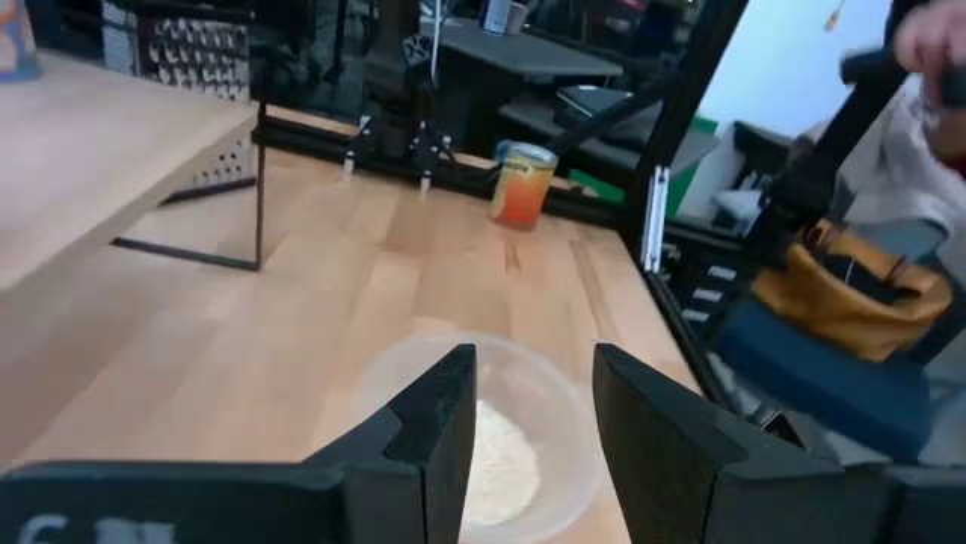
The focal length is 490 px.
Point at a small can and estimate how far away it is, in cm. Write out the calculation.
Pixel: (529, 163)
Edge pixels: (508, 226), (535, 146)
Size in the image = √((535 - 508)² + (226 - 146)²) = 84 px
Physical size ≈ 10.8 cm
Depth = focal length × physical size / size in the image = 490 × 10.8 / 84 = 63.0 cm
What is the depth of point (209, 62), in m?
0.456
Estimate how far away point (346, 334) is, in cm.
39.9
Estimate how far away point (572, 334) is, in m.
0.485
